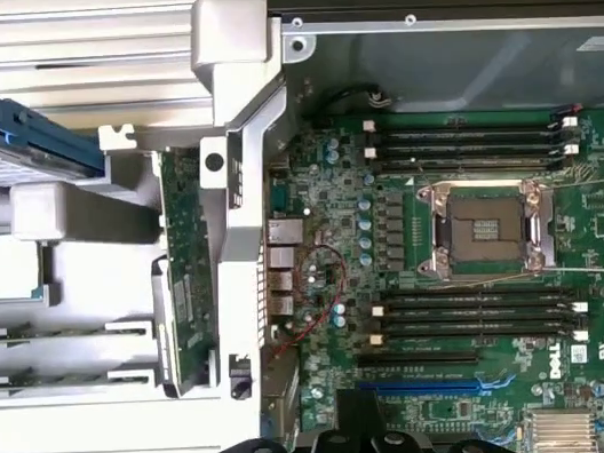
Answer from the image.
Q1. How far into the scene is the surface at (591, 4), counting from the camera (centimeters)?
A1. 19.1 cm.

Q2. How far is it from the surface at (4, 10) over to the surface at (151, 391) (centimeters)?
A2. It's about 34.3 cm.

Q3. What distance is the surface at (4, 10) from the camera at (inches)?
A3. It's about 15.4 in away.

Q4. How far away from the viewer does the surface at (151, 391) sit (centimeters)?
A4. 36.6 cm, roughly.

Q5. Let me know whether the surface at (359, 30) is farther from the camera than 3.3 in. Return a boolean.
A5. true

